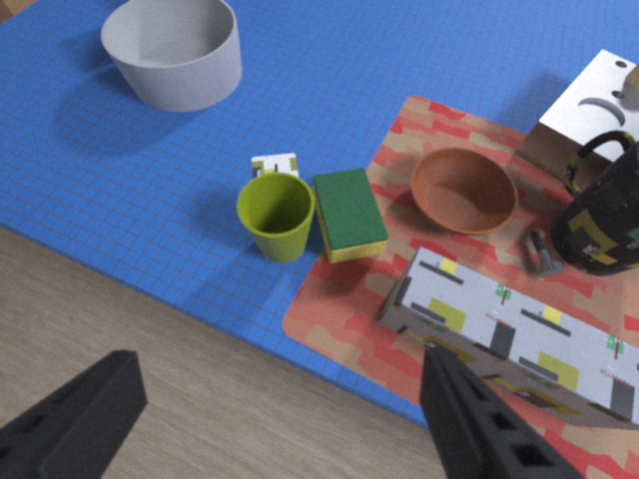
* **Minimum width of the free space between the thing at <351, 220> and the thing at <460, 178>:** 42 millimeters
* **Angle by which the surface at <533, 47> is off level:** 0 deg
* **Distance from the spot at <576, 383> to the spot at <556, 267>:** 131 millimeters
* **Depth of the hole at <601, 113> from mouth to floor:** 6 millimeters
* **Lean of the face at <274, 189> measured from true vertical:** 8 deg
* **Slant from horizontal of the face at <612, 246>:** 86 deg
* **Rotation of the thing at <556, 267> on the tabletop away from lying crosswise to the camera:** 86 deg
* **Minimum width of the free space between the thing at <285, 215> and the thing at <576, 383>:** 91 millimeters
